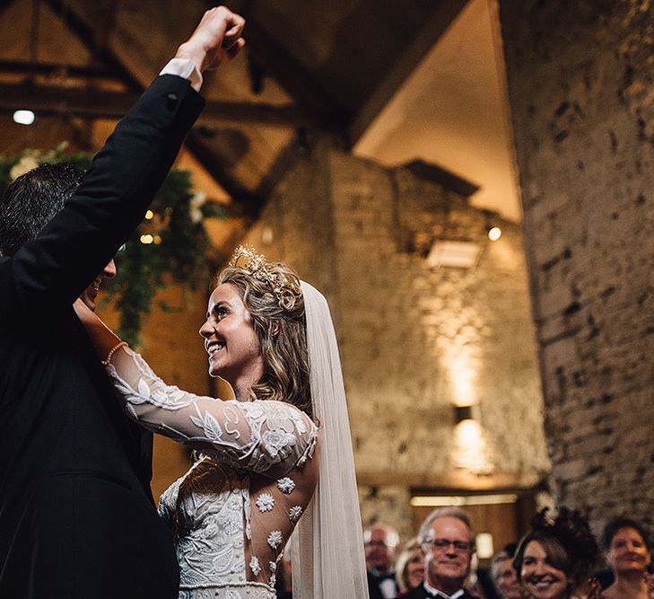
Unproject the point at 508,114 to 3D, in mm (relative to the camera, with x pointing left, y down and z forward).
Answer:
(-1290, -1316, 6348)

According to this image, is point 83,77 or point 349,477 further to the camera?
point 83,77

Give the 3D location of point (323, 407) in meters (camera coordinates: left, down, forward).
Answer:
(0.01, 0.25, 2.04)

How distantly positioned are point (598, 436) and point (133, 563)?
4.16 m

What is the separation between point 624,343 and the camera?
16.0ft

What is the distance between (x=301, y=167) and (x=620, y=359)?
5.33 m

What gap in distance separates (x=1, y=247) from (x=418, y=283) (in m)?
7.52

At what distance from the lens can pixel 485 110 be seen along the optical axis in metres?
7.93

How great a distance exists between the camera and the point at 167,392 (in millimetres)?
1596

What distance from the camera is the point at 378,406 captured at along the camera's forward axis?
8320mm

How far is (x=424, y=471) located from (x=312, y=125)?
11.6ft

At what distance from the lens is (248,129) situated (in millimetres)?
10156

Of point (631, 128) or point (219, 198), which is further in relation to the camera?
point (219, 198)

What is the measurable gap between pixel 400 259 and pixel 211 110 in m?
2.38

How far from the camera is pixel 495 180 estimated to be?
8773 mm

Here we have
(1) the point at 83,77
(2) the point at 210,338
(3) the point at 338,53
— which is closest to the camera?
(2) the point at 210,338

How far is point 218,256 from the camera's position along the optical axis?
647cm

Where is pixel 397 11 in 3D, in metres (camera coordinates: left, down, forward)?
(-0.60, -2.46, 7.61)

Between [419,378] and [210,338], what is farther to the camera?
[419,378]

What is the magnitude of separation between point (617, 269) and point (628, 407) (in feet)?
2.47

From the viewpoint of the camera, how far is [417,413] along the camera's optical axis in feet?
27.7

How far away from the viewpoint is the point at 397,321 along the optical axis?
8641 mm

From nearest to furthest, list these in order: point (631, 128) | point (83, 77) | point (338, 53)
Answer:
1. point (631, 128)
2. point (338, 53)
3. point (83, 77)
